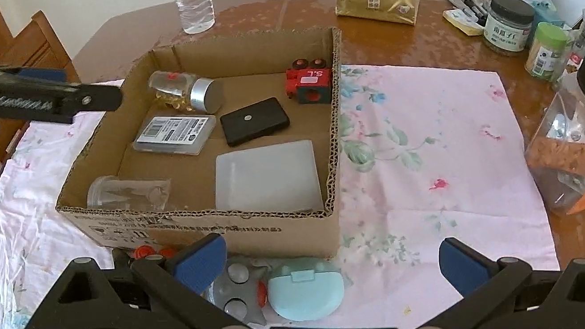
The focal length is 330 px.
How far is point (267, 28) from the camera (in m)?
0.509
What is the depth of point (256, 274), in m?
0.240
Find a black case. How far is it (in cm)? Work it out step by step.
Position in the image: (262, 118)
Opposite edges: (224, 132), (284, 111)
Size in pixels = sqrt((284 - 224)^2 + (132 - 111)^2) = 64 px
True size: about 6.7 cm
Distance from the camera = focal length * true size / size in pixels = 330 * 6.7 / 64 = 34.5 cm
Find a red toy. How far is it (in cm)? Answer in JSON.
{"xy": [306, 80], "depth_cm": 34.6}
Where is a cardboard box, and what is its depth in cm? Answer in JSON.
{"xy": [250, 64], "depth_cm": 39.8}
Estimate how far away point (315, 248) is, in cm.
24.3
